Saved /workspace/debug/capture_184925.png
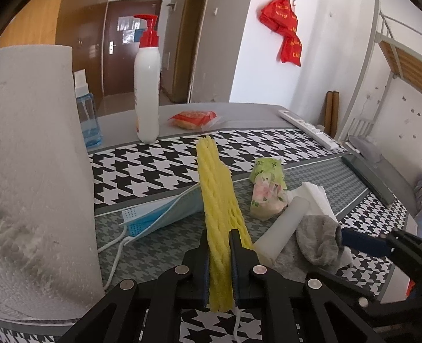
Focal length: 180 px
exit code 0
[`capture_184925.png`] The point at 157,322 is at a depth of 4.3 centimetres.
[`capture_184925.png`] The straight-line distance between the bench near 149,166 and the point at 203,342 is 20.0 centimetres.
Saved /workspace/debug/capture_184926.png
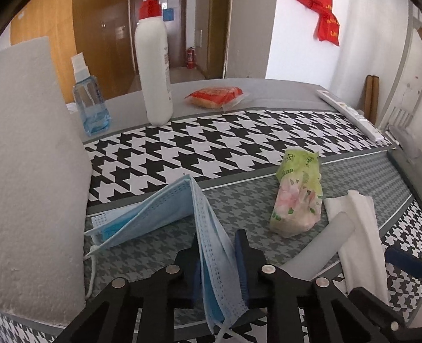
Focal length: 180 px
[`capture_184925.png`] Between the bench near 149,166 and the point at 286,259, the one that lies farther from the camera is the bench near 149,166.
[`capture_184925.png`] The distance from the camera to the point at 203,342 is 8.1 centimetres.
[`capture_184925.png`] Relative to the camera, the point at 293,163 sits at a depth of 27.4 centimetres.
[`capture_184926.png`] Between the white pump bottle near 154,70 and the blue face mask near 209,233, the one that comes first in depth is the blue face mask.
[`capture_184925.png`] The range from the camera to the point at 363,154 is 107.6 centimetres.
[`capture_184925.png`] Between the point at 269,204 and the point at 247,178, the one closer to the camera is the point at 269,204.
